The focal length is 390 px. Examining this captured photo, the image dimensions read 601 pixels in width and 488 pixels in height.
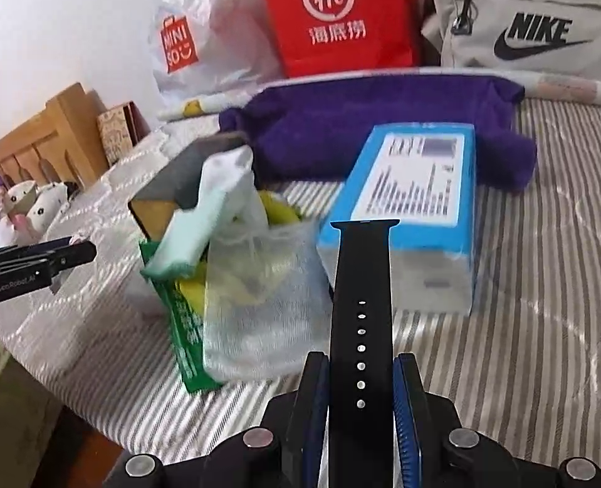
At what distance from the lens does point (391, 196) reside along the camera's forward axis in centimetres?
23.9

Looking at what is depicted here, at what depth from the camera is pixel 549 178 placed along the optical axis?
30.3cm

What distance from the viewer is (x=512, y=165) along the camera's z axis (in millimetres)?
287

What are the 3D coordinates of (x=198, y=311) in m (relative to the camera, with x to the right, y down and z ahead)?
(-0.070, 0.045, 0.255)

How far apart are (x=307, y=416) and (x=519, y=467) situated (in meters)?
0.049

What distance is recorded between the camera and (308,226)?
0.889ft

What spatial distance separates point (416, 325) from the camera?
0.769 ft

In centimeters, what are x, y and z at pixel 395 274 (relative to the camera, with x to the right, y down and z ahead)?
(5.5, 1.7, 22.0)

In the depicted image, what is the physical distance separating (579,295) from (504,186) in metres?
0.129

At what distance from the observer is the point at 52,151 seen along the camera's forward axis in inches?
45.28

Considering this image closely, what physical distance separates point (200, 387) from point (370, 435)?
166mm

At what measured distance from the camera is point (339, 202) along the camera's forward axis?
0.251 meters

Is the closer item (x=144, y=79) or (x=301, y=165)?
(x=301, y=165)

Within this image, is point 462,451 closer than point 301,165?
Yes

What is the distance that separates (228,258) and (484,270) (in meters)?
0.175

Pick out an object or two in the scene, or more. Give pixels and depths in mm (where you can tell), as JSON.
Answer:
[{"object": "blue tissue pack", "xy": [416, 203], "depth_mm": 227}, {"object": "green snack bag", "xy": [184, 329], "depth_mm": 254}, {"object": "clear mesh pouch", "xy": [259, 316]}, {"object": "purple towel", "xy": [343, 113], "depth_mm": 504}, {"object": "black watch strap", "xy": [361, 341], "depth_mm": 125}]

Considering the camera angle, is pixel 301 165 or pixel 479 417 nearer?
pixel 479 417

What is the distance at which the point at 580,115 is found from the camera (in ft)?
1.241
